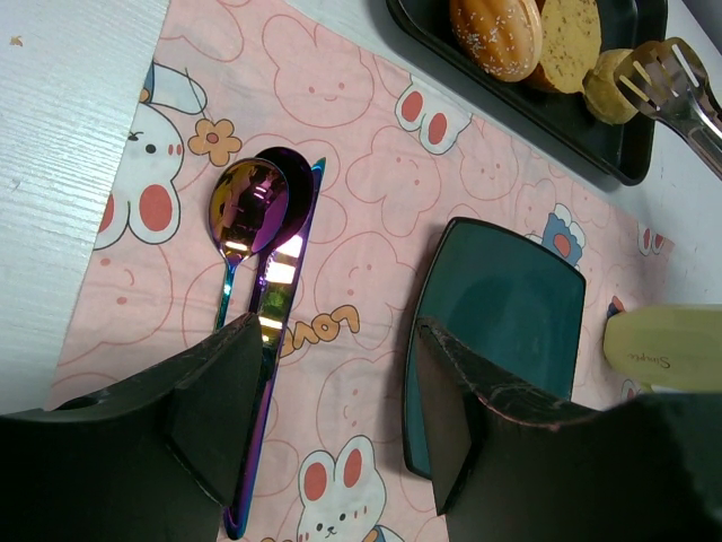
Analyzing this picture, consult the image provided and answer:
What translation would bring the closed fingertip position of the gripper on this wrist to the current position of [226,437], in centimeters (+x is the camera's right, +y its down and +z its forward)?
(-2.5, 2.3, -4.2)

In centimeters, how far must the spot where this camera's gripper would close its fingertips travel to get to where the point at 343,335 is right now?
12.5

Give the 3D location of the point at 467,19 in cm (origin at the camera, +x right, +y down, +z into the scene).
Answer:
(7.8, -17.2, 29.6)

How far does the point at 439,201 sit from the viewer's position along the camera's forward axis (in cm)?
31.7

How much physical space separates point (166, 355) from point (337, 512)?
0.145m

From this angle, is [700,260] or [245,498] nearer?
[245,498]

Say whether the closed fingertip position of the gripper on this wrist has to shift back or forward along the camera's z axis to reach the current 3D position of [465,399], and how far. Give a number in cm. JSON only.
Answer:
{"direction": "back", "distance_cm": 7.1}

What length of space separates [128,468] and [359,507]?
0.251 meters

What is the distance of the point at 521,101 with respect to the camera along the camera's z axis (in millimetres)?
336

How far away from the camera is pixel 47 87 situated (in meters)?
0.193

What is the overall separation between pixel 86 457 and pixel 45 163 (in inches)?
7.34

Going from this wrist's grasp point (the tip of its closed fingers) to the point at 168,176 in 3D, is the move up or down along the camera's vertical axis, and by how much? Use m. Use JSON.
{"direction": "up", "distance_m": 0.066}

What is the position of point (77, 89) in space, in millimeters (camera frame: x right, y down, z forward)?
(-125, -84, 199)

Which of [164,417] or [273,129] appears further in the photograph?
[273,129]

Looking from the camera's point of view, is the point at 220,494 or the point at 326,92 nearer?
the point at 220,494

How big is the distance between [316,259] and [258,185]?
0.065m

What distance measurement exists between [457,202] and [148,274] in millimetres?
216

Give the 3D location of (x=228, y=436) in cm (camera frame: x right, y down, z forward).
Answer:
(-3.1, 4.0, 11.0)

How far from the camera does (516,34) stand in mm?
289

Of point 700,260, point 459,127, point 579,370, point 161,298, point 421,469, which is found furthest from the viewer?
point 700,260

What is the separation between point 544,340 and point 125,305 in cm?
30.4

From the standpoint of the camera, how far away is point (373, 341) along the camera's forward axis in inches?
11.17

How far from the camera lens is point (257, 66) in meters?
0.245

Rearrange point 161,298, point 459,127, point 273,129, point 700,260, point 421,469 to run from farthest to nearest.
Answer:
point 700,260
point 459,127
point 421,469
point 273,129
point 161,298

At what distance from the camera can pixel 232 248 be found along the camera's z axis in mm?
227

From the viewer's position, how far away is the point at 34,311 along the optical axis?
0.190 meters

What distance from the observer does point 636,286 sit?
473 millimetres
